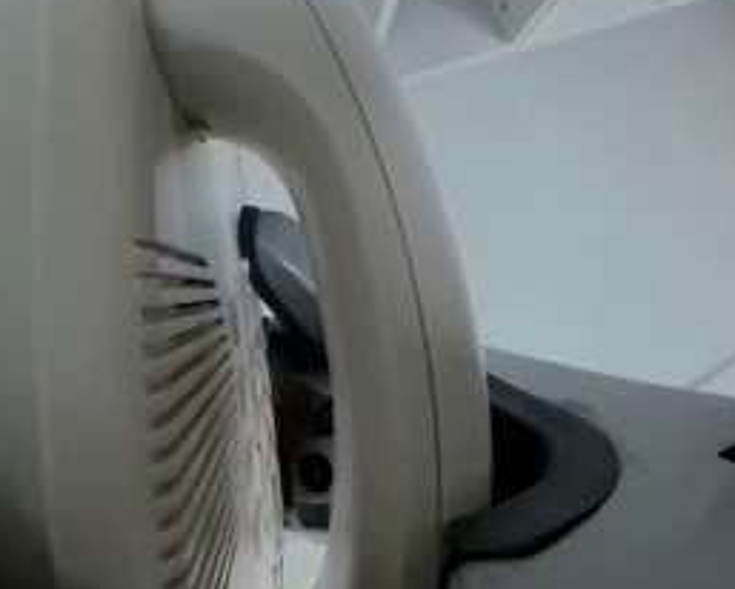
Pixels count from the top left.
proximity winner the spot at (x=316, y=341) vs the spot at (x=513, y=261) ... spot at (x=316, y=341)
the spot at (x=527, y=315) depth from viewpoint (centimeters) ... 94.1
distance from the spot at (x=547, y=235) to the spot at (x=536, y=324) (centimeters) ... 17.3
depth at the spot at (x=536, y=324) (centimeters) ... 94.8
the spot at (x=467, y=58) depth from viewpoint (centimeters) ... 60.4
the spot at (x=547, y=235) distance to camera (centimeters) ... 91.9
the spot at (x=504, y=21) distance to camera (centimeters) ... 58.9
